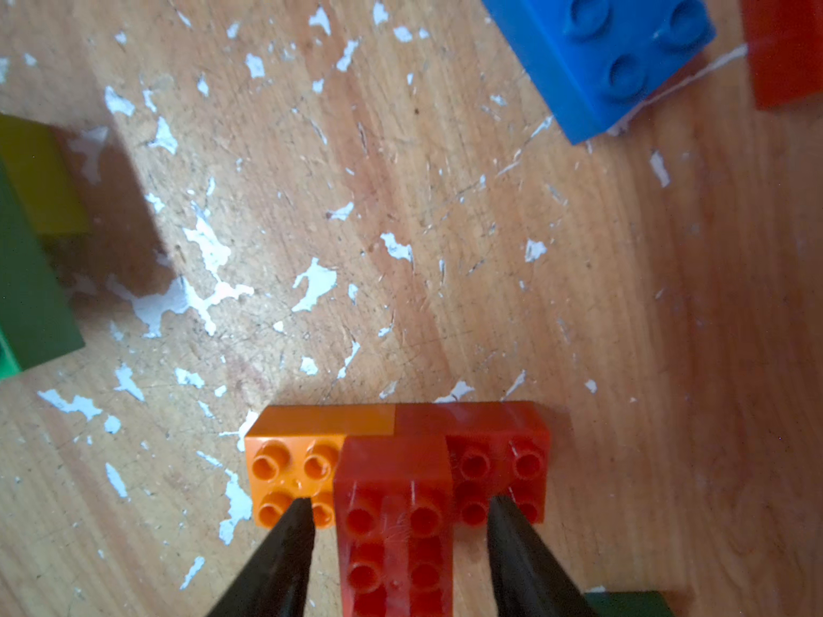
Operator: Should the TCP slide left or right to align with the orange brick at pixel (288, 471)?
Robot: Left
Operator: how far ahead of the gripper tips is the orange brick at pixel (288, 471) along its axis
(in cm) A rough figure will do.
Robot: ~2 centimetres
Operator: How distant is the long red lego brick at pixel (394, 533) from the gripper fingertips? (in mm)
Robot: ~5 millimetres
